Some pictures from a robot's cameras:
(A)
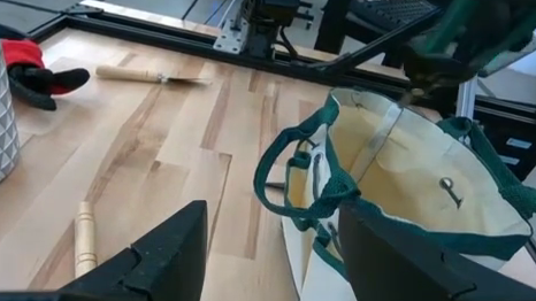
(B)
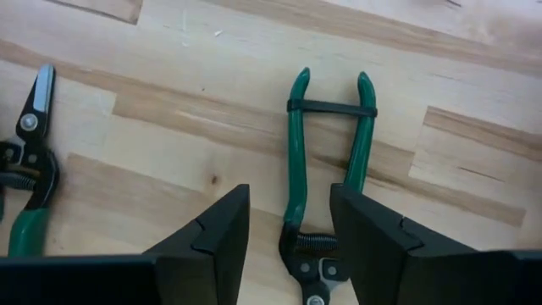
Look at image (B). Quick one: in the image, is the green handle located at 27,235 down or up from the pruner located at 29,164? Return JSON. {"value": "down"}
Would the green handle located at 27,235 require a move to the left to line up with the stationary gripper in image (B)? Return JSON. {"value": false}
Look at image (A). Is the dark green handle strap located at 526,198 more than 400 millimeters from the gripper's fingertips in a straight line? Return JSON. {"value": false}
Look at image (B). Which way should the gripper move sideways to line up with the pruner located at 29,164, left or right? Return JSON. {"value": "left"}
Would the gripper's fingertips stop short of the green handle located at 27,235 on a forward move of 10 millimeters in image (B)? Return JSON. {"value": true}
